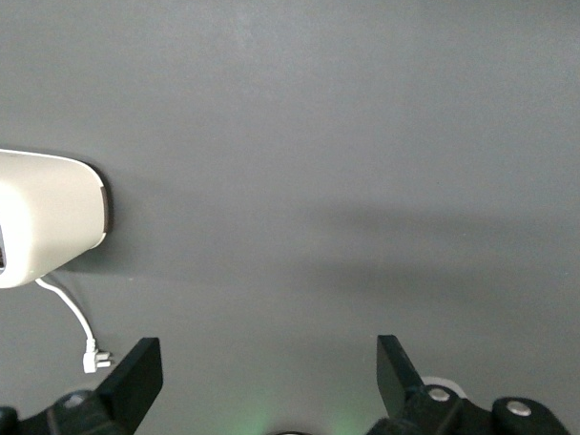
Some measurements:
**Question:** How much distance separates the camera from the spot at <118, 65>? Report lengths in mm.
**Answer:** Approximately 495mm.

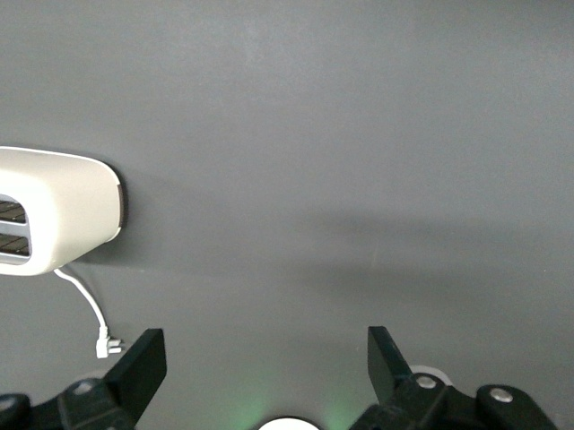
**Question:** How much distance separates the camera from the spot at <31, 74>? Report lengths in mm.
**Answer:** Approximately 515mm.

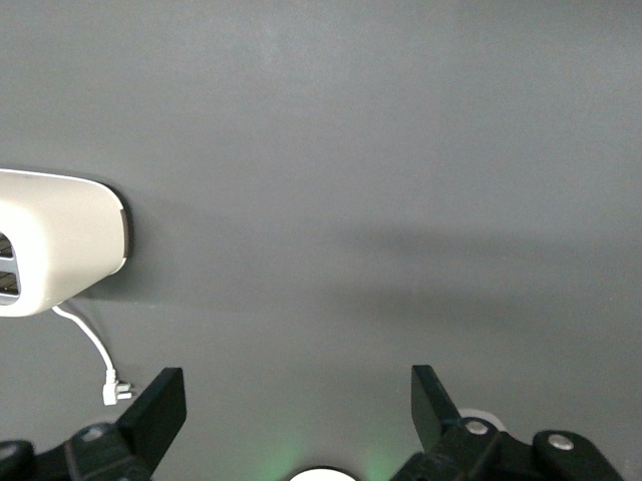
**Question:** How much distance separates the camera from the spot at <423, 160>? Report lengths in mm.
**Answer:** Approximately 488mm.

